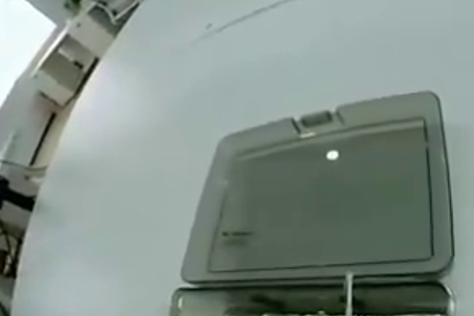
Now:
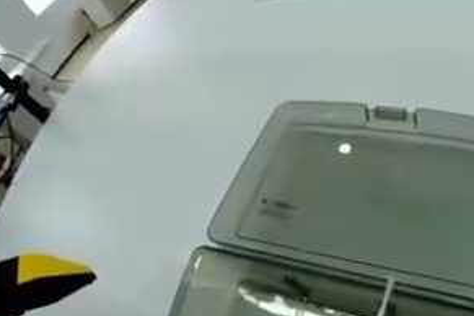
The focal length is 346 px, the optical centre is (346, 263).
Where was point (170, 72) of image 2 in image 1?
[128, 134]
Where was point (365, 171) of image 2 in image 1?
[307, 179]
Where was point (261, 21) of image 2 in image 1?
[197, 63]
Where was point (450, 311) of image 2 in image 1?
[408, 290]
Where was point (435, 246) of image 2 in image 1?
[381, 232]
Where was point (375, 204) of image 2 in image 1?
[320, 208]
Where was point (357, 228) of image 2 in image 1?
[308, 235]
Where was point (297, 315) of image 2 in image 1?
out of view
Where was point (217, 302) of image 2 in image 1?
out of view
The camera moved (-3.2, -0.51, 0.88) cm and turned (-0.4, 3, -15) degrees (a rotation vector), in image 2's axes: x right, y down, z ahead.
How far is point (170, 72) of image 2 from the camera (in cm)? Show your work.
Match in image 1: (128, 134)
Lens distortion: too large to triangulate
Depth ≈ 34.4 cm
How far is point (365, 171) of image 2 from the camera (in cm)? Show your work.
Match in image 1: (307, 179)
Lens distortion: small
With the camera's turn undone = (307, 179) rotated by (0.4, -3, 15) degrees = (312, 166)
Parallax in x = 312 - 365 = -53 px
Pixels from centre = 312 - 346 = -34 px
Depth = (focal length * move right - pixels from centre * move ahead) / parallax = (346 * (-3.2) - (-34) * 0.88) / (-53) = (-1107.2 - (-29.92)) / (-53) = -1077.28 / (-53) = 20.3 cm
